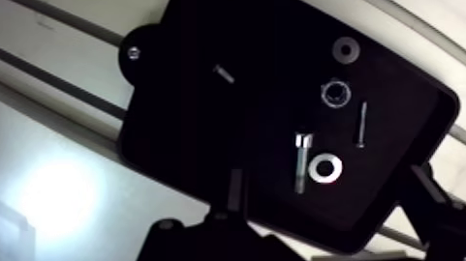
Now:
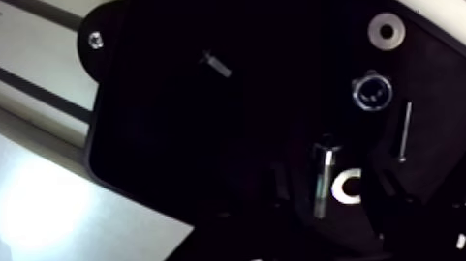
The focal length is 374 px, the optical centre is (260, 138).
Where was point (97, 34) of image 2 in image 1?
[135, 48]
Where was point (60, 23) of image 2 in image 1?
[103, 39]
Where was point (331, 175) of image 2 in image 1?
[308, 157]
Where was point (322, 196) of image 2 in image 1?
[301, 174]
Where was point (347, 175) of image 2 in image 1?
[320, 158]
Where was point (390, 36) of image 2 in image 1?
[349, 53]
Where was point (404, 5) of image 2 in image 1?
[358, 31]
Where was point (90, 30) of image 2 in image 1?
[129, 45]
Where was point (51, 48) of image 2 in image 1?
[94, 58]
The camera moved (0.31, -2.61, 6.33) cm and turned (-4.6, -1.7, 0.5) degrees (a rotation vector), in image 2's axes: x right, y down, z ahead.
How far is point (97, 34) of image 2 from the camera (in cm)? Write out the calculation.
Same point in image 1: (135, 48)
Lens distortion: too large to triangulate
Estimated depth ≈ 16.2 cm
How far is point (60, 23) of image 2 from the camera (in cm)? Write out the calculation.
Same point in image 1: (103, 39)
Lens distortion: too large to triangulate
Estimated depth ≈ 17.2 cm
